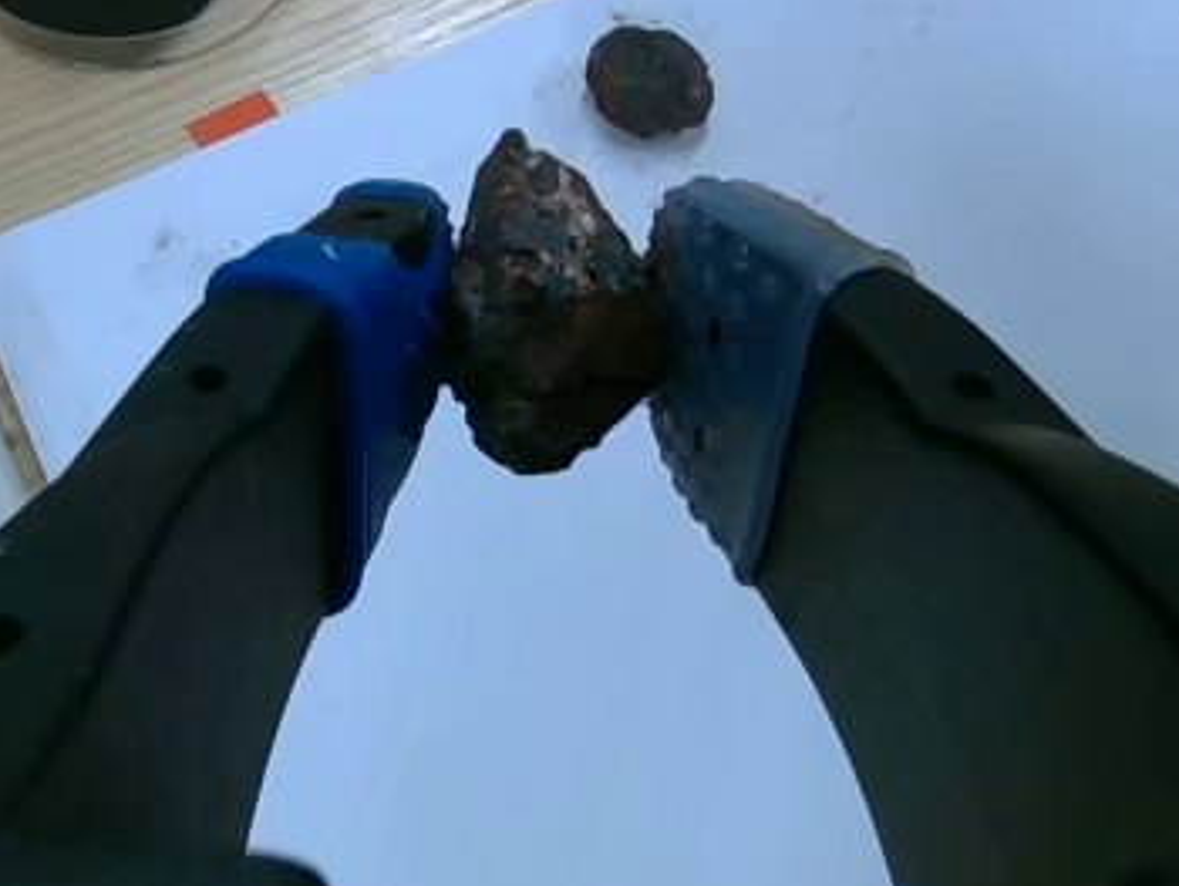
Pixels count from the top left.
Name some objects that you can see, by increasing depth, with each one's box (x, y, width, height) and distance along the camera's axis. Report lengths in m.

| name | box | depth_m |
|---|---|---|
| blue plastic object | [209, 182, 242, 428] | 0.118 |
| blue plastic object | [650, 179, 260, 404] | 0.120 |

